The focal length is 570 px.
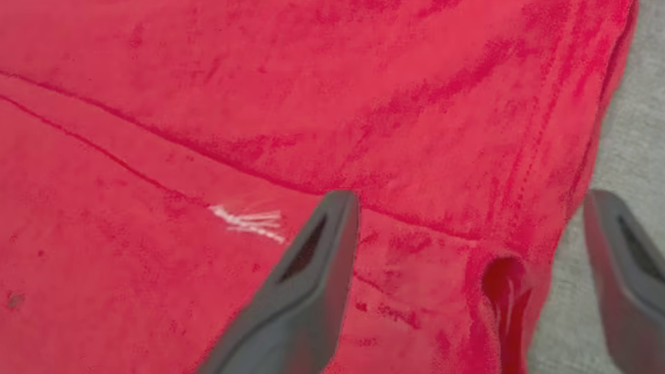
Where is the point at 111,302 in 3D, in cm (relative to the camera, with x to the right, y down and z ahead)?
(-5.4, 2.9, 15.8)

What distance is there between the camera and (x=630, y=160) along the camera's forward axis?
14.2cm

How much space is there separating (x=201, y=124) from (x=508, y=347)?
0.337 feet

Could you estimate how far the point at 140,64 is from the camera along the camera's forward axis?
180 mm

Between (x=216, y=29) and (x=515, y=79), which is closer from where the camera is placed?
(x=515, y=79)

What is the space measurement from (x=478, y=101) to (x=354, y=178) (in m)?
0.04

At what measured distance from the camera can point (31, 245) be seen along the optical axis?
0.547ft

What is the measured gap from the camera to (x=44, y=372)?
15.7 cm

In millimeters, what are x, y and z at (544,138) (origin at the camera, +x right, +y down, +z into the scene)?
(56, -13, 144)

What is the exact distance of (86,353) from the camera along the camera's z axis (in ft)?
0.51

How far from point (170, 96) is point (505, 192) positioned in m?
0.10

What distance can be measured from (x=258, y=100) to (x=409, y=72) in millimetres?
43

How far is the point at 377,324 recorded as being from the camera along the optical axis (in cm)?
14.0

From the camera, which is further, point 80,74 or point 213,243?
point 80,74

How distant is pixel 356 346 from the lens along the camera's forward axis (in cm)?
14.0

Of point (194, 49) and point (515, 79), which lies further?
point (194, 49)

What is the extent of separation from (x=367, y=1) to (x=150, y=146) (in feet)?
0.24

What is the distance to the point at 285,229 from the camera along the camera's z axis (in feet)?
0.50

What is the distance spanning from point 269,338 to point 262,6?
123 mm

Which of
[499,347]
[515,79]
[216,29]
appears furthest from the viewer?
[216,29]

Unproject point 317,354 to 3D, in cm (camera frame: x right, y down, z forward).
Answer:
(-0.2, 2.4, 8.6)

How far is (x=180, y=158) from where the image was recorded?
0.545 feet

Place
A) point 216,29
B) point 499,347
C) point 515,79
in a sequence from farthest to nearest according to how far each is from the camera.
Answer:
point 216,29, point 515,79, point 499,347
